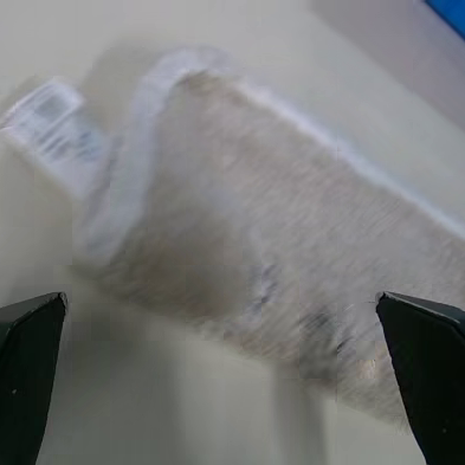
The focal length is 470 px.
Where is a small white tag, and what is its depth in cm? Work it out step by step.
Pixel: (50, 115)
Edges: (21, 97), (97, 168)
Size in the image = sqrt((97 - 21)**2 + (168 - 97)**2) = 104 px
Real size ~ 3.0 cm
Depth = focal length * real size / size in the image = 470 * 3.0 / 104 = 13.6 cm
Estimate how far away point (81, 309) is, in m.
0.114
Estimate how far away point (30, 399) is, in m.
0.079
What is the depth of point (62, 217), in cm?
12.1
